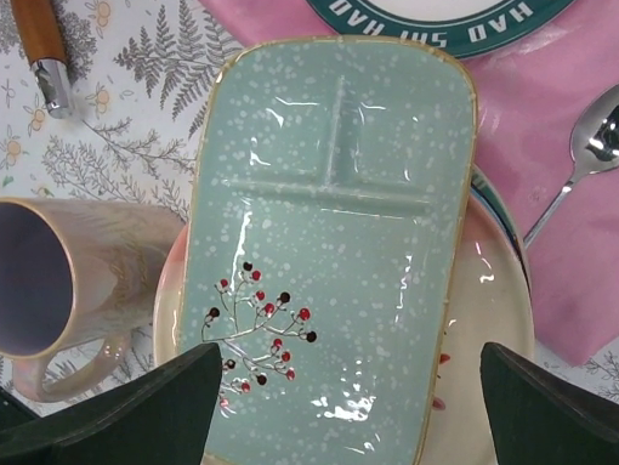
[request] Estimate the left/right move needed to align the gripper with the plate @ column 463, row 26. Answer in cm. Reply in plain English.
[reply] The lateral shift required before the jaws line up with the plate @ column 463, row 26 is 6.2 centimeters to the right.
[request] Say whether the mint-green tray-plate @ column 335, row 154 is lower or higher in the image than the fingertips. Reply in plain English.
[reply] The mint-green tray-plate @ column 335, row 154 is higher in the image.
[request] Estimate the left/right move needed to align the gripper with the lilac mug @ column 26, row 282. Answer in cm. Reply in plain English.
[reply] The lateral shift required before the jaws line up with the lilac mug @ column 26, row 282 is 19.6 centimeters to the left.
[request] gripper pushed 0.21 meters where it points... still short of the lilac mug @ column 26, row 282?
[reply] no
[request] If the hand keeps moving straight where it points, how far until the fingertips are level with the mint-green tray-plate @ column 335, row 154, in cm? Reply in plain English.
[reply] Ignoring sideways offset, the mint-green tray-plate @ column 335, row 154 is ahead of the fingertips along the gripper's axis by 11.4 centimeters.
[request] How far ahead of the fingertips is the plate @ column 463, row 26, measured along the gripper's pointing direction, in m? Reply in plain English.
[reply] For the fingertips to be even with the plate @ column 463, row 26, the arm must advance 0.207 meters.
